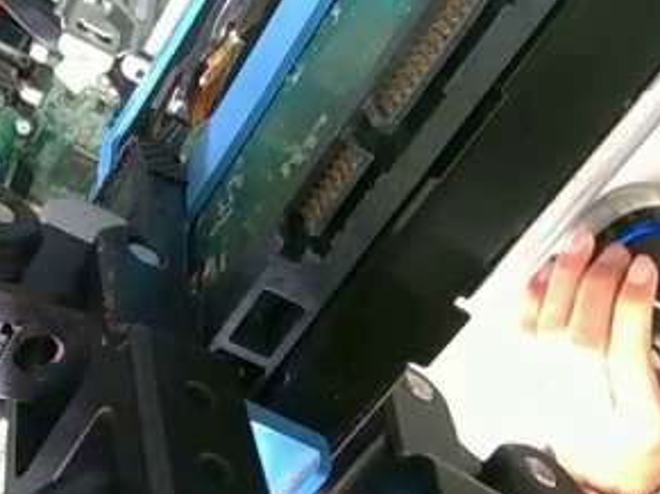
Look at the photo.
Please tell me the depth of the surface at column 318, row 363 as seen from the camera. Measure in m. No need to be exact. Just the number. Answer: 0.12
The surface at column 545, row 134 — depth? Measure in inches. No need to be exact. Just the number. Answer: 4
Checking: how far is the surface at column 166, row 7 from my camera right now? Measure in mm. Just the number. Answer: 275
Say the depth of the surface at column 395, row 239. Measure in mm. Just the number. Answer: 117
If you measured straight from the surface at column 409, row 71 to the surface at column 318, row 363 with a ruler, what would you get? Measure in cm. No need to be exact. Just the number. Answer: 4
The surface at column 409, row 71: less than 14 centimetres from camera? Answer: Yes.
